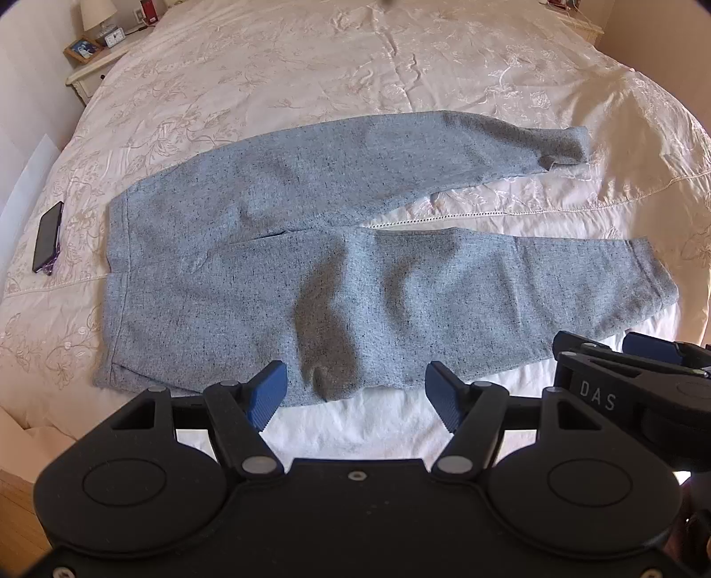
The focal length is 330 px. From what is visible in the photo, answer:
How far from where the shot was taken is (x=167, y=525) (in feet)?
0.125

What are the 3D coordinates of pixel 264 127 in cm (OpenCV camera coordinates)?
(-16.9, -28.4, 50.9)

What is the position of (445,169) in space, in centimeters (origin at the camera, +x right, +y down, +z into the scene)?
(12.7, -18.4, 46.7)

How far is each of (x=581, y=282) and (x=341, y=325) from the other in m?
0.344

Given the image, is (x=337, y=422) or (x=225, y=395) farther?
(x=337, y=422)

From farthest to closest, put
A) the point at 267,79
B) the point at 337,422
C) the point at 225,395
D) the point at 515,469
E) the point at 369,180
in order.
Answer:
the point at 267,79 → the point at 369,180 → the point at 337,422 → the point at 225,395 → the point at 515,469

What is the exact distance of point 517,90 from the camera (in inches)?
22.75

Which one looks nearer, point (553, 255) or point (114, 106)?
point (553, 255)

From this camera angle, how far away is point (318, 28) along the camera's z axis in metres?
0.711

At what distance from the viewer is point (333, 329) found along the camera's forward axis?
1.129 feet

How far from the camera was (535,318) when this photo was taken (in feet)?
1.246

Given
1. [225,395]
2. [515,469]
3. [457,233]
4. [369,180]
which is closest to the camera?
[515,469]

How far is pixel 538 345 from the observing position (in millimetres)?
360

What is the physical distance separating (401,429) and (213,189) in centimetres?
42.2

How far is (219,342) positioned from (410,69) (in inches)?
25.31

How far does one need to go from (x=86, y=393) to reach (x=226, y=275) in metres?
0.272

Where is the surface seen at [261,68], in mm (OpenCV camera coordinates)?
(-225, -503, 603)

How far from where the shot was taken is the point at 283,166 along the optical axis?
0.465 metres

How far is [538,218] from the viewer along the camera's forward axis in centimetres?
44.1

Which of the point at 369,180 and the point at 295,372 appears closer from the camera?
the point at 295,372

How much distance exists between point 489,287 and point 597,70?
2.614 feet

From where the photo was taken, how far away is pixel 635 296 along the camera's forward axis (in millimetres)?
373

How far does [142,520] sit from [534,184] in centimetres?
58.4
